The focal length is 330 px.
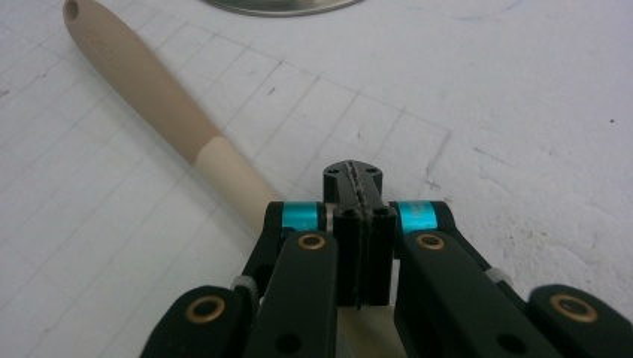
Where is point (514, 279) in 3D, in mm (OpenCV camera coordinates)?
(60, 31, 97)

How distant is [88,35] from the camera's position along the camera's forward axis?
0.14 meters

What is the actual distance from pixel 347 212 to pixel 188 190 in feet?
0.23

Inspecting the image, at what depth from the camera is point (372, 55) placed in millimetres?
143

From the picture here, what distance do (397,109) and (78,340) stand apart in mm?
133

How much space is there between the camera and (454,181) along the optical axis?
0.370ft

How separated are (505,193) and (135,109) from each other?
0.478 ft

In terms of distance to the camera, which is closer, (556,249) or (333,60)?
(556,249)

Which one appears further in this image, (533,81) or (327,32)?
(327,32)

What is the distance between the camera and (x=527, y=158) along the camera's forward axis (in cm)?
11.5

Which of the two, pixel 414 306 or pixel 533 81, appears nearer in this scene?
pixel 414 306

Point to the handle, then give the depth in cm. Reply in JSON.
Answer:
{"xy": [141, 82], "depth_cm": 13.1}

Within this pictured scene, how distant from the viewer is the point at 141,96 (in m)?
0.13

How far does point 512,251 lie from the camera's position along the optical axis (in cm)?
10.1

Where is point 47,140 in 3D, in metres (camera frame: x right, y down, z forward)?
(-0.112, -0.016, 0.134)

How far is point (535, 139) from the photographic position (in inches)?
4.64

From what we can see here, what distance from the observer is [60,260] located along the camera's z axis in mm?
110

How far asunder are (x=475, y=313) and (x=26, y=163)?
0.539ft
